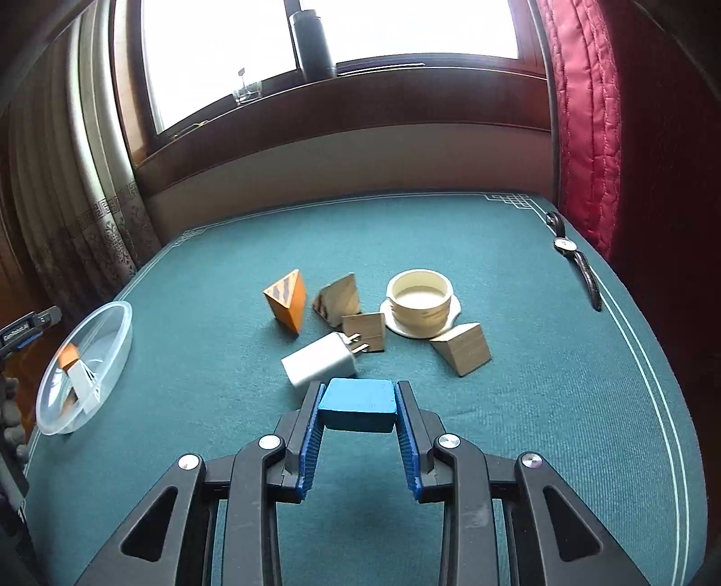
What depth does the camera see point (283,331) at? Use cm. around 23.2 cm
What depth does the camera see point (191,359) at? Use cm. around 22.5 cm
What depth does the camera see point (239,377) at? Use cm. around 20.2 cm
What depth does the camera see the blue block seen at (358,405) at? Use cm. around 10.6 cm
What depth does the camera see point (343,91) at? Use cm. around 38.0 cm
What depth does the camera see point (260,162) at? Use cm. around 49.5 cm
